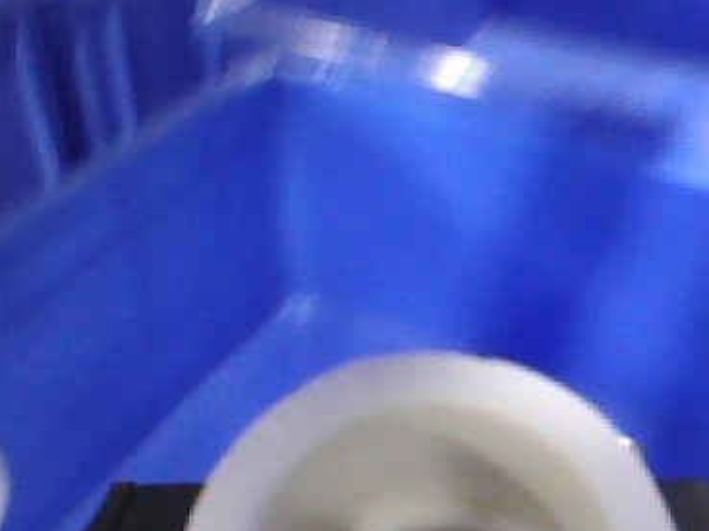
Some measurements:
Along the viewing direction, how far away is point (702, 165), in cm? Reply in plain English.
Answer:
From the lens, point (702, 165) is about 42cm away.
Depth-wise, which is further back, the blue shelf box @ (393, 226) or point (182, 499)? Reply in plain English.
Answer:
When the blue shelf box @ (393, 226) and point (182, 499) are compared by camera distance, the farther is the blue shelf box @ (393, 226).
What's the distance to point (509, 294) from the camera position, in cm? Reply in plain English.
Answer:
The camera is separated from point (509, 294) by 50cm.
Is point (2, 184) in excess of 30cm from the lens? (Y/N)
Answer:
Y
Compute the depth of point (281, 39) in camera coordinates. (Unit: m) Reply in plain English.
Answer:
The distance from the camera to point (281, 39) is 0.54m.
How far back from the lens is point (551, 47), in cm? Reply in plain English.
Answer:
Measured from the camera, point (551, 47) is 87cm away.
